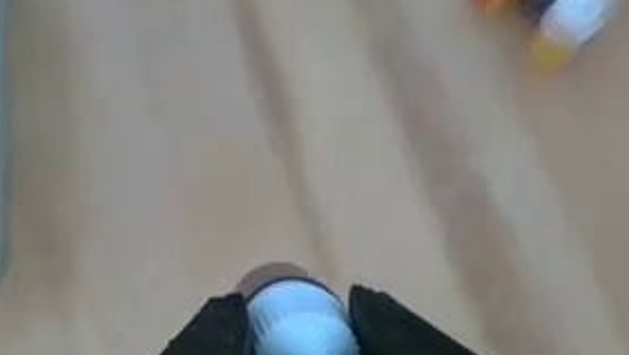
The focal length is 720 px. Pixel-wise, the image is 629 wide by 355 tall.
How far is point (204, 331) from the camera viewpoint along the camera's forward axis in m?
0.089

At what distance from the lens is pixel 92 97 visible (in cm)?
30.9

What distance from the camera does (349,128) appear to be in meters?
0.299

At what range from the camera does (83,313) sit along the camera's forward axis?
0.283 m

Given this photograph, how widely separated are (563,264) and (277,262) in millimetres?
106

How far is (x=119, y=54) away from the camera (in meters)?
0.314

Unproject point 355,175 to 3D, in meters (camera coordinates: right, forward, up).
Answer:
(0.016, 0.294, 0.001)

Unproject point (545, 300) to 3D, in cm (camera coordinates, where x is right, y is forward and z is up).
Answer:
(8.4, 27.7, -4.5)

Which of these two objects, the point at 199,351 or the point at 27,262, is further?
the point at 27,262

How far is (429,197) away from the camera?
0.950 ft

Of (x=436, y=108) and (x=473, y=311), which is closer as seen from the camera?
(x=473, y=311)

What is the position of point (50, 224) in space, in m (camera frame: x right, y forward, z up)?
(-0.111, 0.294, -0.020)

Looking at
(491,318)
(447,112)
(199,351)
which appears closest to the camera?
(199,351)

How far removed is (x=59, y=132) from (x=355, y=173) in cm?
12.9

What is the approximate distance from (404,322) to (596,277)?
20.6 centimetres

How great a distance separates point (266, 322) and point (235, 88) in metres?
0.219

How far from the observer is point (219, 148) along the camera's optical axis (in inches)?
11.79

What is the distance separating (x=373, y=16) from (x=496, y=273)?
0.117 meters

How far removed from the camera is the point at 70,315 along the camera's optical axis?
28.3 cm

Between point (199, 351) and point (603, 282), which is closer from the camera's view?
point (199, 351)

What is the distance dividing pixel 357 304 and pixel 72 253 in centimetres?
21.6

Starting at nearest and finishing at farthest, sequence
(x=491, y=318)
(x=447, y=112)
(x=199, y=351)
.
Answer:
(x=199, y=351), (x=491, y=318), (x=447, y=112)

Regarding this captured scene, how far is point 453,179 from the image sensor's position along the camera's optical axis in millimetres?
291
